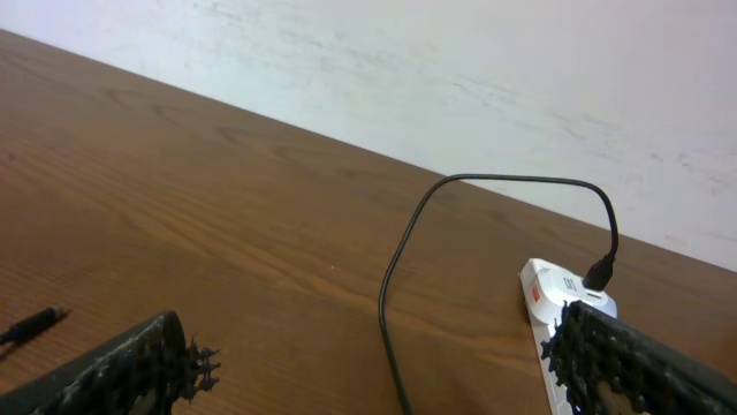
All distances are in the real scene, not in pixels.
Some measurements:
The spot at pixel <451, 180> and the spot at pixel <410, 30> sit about twenty-three centimetres from each other.
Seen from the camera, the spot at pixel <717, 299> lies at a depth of forty-eight centimetres.
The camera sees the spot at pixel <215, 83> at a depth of sixty-four centimetres.
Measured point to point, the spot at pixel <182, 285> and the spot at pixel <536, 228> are forty-five centimetres apart.
